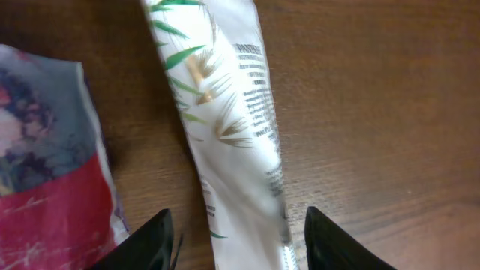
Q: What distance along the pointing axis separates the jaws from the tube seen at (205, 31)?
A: 31 mm.
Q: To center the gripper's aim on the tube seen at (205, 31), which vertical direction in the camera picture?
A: Up.
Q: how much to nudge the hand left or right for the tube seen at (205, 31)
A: 13 mm to the left.
